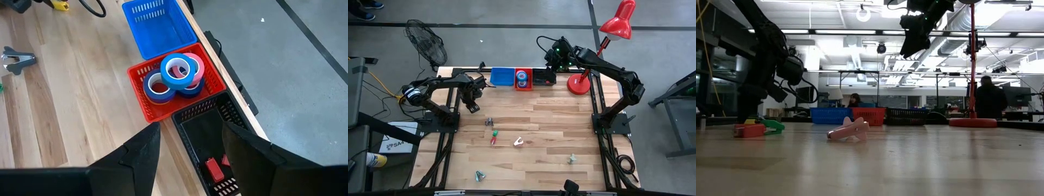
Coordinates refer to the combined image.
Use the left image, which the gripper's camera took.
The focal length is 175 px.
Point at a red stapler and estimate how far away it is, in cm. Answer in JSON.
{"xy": [214, 169], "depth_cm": 30.5}
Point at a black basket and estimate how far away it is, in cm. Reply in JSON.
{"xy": [209, 128], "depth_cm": 34.3}
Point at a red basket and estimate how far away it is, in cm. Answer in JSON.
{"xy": [143, 105], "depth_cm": 30.9}
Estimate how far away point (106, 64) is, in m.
0.392
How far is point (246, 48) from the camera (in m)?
1.437
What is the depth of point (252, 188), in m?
0.072
